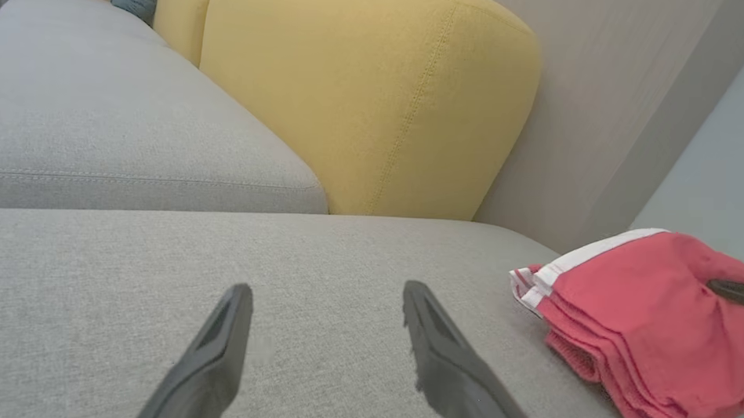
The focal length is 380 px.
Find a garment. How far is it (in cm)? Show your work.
Location: (691, 361)
Endpoints: (612, 237), (735, 416)
Apparent size = sqrt((735 - 612)^2 + (416 - 237)^2) = 217 px
Real size: about 15.0 cm
Distance = focal length * real size / apparent size = 380 * 15.0 / 217 = 26.3 cm
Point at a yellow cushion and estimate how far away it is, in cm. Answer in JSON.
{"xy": [382, 67], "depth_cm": 59.7}
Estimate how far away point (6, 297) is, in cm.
20.5
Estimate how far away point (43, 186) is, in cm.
41.8
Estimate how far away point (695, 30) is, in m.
0.512
